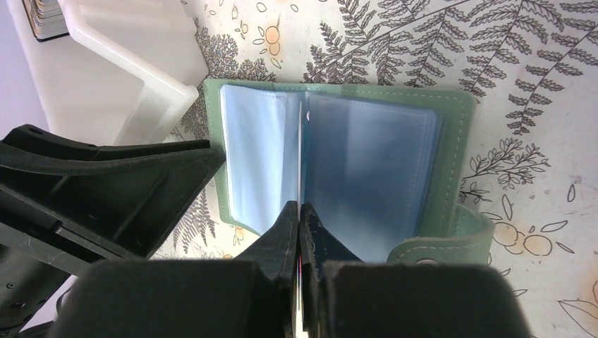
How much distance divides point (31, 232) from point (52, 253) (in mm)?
15

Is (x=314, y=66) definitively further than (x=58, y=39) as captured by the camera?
No

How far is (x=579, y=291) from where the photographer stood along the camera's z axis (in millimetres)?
104

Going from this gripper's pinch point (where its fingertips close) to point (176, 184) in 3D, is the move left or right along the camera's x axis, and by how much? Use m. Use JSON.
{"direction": "left", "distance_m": 0.078}

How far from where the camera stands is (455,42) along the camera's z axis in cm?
11.4

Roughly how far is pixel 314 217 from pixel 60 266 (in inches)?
5.78

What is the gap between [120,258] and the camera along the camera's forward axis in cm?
17.4

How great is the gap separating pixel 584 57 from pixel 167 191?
0.202 metres

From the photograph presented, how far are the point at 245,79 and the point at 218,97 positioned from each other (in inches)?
0.82

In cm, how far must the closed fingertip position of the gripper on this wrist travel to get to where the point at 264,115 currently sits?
5.7

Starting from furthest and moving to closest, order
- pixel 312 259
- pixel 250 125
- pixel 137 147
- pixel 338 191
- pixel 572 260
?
pixel 137 147
pixel 250 125
pixel 338 191
pixel 572 260
pixel 312 259

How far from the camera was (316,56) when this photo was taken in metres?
0.156

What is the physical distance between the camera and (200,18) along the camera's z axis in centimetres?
21.1

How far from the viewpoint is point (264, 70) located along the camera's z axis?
181 millimetres

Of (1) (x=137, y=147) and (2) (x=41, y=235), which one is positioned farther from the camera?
(1) (x=137, y=147)

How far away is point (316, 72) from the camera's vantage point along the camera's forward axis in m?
0.157

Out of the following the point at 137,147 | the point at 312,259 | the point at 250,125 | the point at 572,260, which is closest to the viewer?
the point at 312,259

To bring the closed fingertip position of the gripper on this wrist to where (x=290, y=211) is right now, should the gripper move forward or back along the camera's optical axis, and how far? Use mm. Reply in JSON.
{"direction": "back", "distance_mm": 23}

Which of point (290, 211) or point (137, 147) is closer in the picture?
point (290, 211)

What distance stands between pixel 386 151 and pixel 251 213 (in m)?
0.101

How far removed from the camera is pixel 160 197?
189 millimetres

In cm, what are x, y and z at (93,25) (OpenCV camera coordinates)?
(-11.1, -7.8, 16.1)

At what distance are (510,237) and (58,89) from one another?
1.015 ft

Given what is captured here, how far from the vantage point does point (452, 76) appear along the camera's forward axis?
117mm

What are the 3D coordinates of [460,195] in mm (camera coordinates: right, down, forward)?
(64, 9, 124)

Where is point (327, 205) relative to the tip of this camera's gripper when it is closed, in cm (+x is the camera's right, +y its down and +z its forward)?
(1.4, -0.1, 1.0)

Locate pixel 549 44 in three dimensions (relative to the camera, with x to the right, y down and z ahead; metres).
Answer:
(0.080, -0.041, 0.097)
